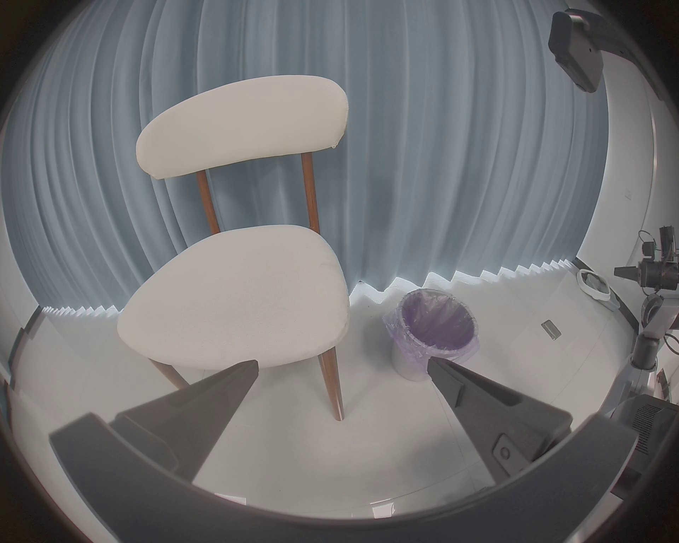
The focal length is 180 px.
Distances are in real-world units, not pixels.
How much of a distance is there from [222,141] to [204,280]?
0.317 meters

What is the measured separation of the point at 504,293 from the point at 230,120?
1.419 m

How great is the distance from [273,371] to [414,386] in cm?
49.7

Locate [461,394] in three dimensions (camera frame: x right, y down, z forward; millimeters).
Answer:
(54, 53, 62)

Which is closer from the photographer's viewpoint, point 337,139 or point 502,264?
point 337,139

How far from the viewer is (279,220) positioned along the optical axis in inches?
23.89

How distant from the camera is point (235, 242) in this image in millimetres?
403

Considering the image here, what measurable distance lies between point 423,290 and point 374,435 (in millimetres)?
466

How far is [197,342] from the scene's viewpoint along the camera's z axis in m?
0.193

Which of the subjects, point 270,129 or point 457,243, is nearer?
point 270,129

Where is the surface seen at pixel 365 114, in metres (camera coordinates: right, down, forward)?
(0.086, -0.514, 0.474)

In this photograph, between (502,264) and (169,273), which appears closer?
(169,273)

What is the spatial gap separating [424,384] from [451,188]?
28.02 inches

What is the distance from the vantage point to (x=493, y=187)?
0.656 metres

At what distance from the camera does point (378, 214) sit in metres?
0.681

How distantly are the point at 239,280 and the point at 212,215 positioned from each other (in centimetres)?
39.0

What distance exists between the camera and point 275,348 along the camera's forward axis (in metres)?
0.194

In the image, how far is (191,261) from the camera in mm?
355

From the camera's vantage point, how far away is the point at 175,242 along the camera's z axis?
59.3 cm

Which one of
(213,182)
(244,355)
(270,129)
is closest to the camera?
(244,355)

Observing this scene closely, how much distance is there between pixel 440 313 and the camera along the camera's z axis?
1.810 feet

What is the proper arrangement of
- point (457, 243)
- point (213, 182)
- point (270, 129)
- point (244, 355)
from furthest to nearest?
1. point (457, 243)
2. point (213, 182)
3. point (270, 129)
4. point (244, 355)

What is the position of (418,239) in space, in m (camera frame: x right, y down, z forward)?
(0.361, -0.156, 0.783)
